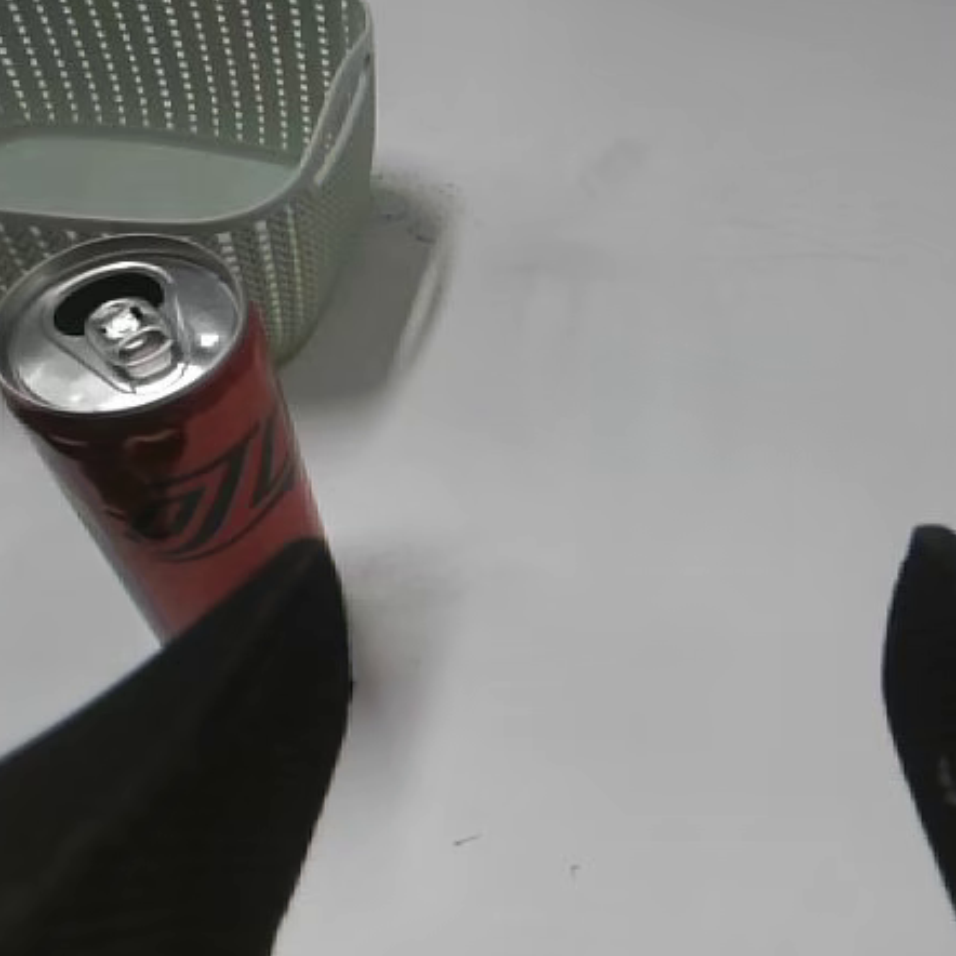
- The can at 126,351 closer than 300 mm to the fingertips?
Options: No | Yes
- Yes
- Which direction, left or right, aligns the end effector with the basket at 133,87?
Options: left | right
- left
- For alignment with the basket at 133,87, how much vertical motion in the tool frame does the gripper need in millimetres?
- up 5 mm
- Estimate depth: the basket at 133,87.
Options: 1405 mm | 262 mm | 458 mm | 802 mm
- 458 mm
